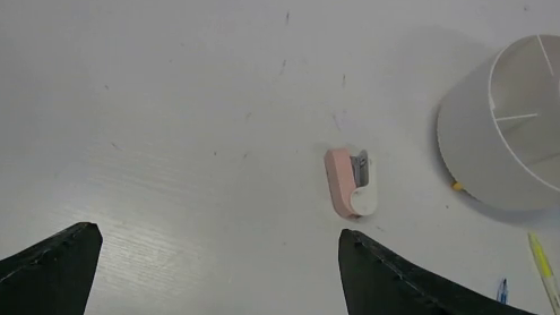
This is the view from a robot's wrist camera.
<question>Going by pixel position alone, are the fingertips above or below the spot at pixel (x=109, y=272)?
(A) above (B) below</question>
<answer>A</answer>
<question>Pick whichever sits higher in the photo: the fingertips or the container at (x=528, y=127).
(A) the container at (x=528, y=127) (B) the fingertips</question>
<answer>A</answer>
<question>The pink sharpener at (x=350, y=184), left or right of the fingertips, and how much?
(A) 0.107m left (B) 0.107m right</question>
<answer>B</answer>
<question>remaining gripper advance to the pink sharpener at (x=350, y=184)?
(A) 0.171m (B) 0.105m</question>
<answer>A</answer>
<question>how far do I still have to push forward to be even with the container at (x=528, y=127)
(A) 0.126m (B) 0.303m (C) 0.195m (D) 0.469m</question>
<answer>C</answer>
